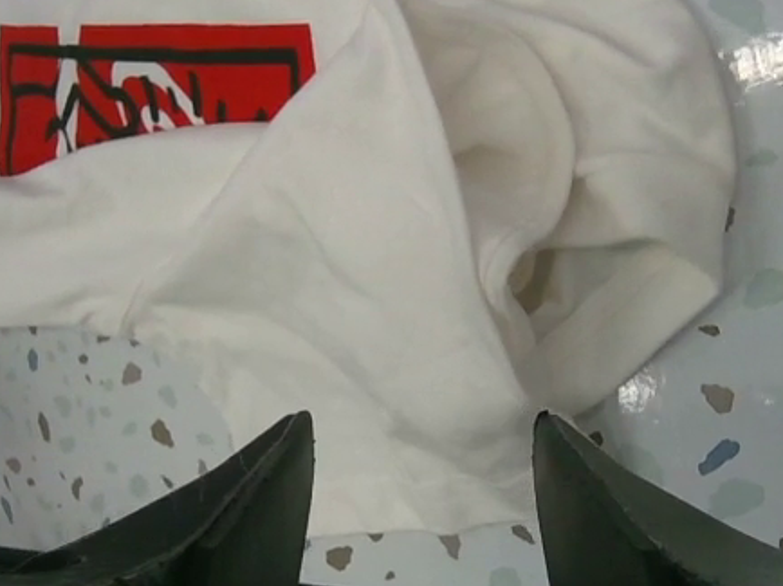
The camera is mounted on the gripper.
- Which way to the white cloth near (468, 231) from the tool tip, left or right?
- It's right for the white cloth near (468, 231).
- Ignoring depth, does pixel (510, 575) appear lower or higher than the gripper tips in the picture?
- Pixel (510, 575) is lower in the picture.
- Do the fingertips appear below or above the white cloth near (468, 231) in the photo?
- The fingertips appear below the white cloth near (468, 231) in the photo.
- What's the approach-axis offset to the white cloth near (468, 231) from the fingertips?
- About 8.0 cm along the axis.
